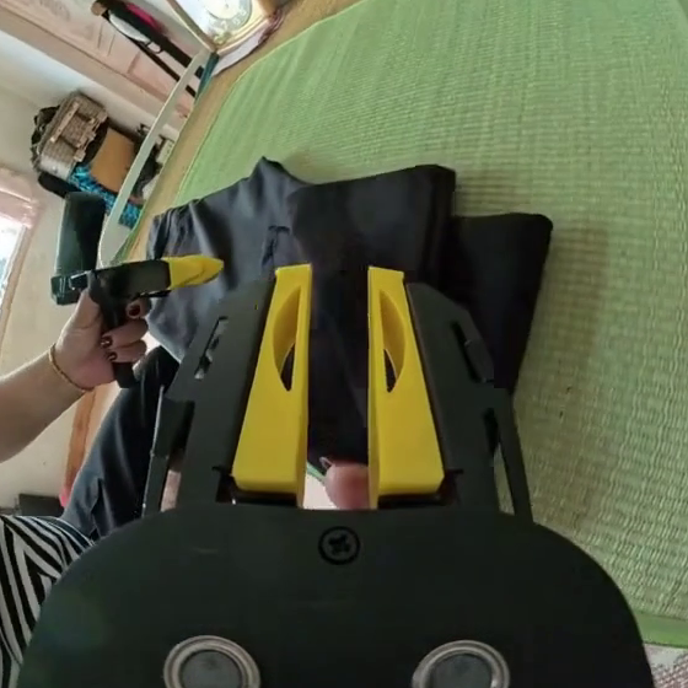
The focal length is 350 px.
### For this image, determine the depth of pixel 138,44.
Its depth is about 84.8 cm.

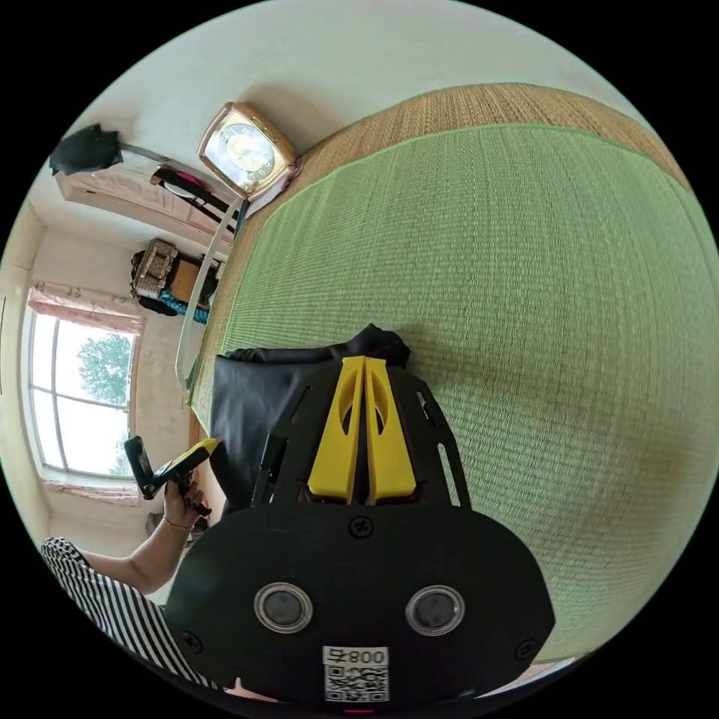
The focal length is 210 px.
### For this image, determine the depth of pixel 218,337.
Its depth is about 55.9 cm.

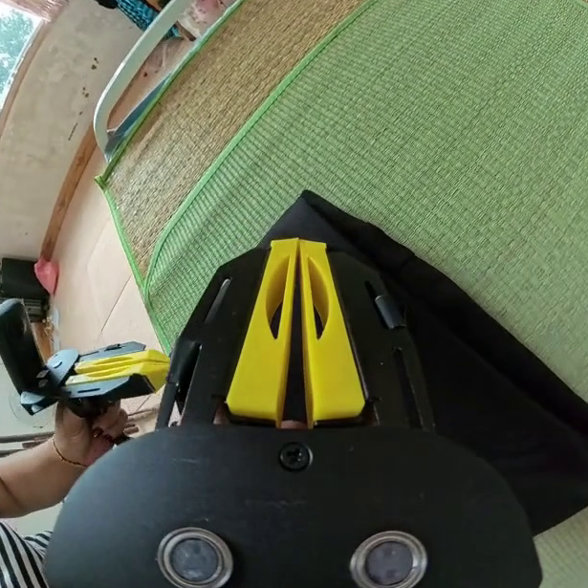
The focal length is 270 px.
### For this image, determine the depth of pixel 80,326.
Its depth is about 183.2 cm.

